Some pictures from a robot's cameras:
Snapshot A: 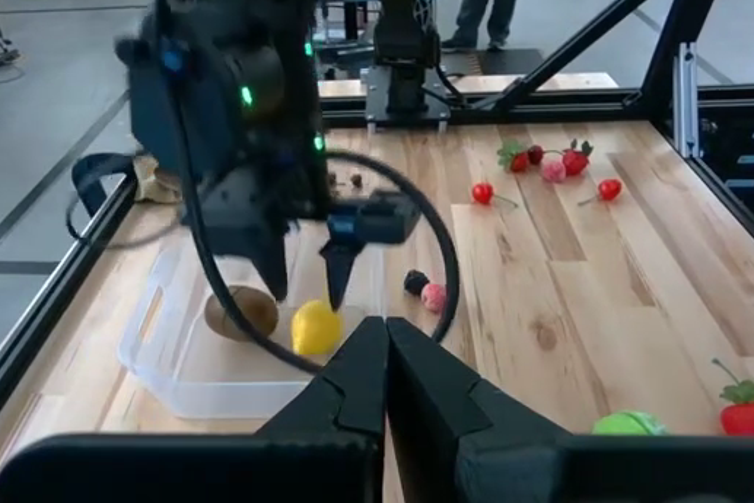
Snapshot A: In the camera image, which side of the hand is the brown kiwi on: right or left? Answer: left
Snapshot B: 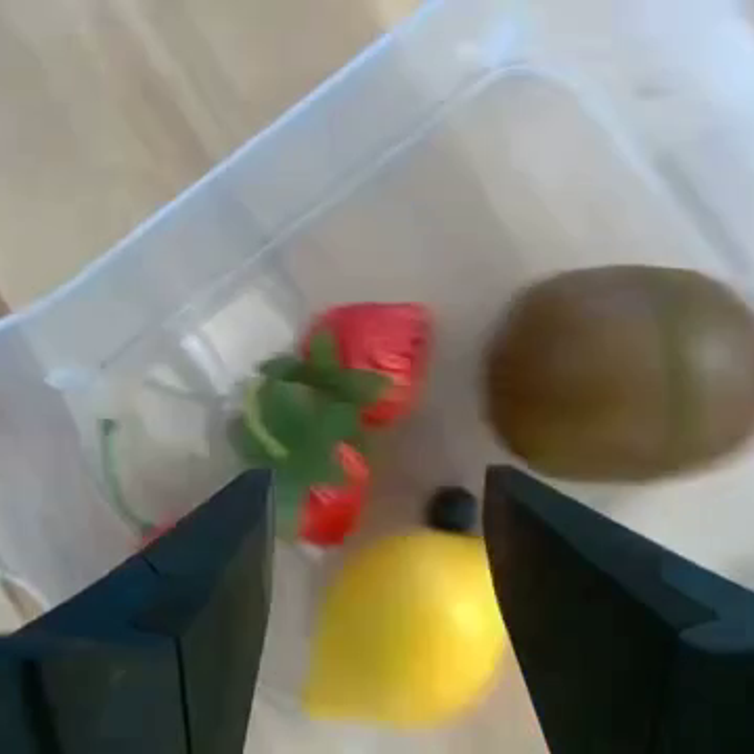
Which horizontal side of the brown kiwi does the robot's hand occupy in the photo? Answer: left
